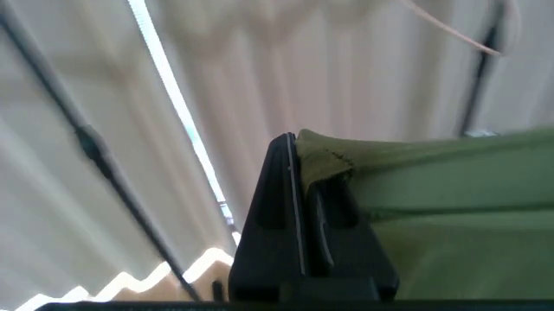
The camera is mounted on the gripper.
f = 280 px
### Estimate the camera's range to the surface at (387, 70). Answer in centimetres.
Approx. 82.0 centimetres

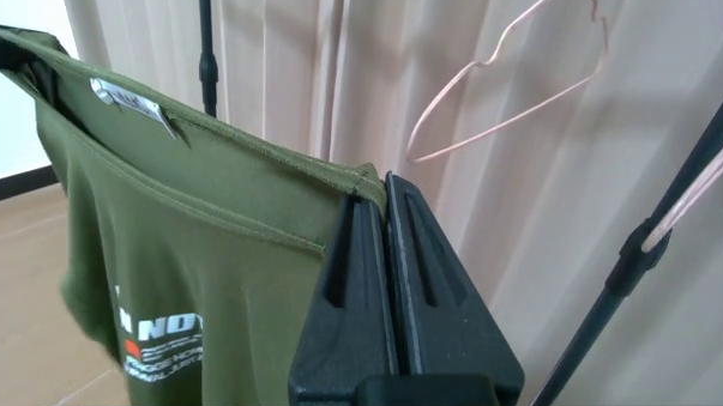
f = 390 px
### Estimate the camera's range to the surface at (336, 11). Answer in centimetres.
Approx. 77.6 centimetres

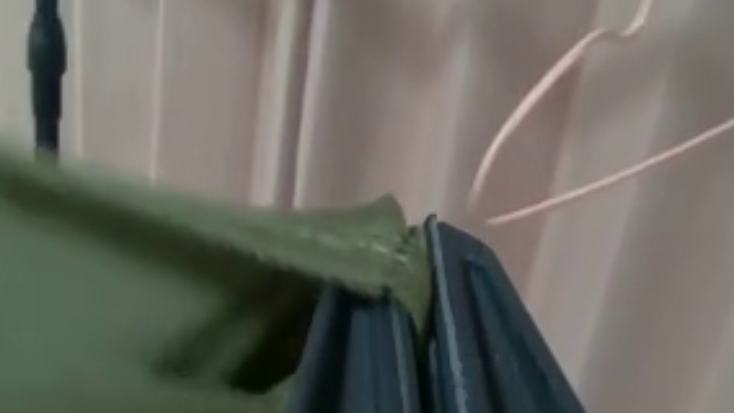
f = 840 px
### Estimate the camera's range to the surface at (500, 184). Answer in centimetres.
Approx. 84.5 centimetres

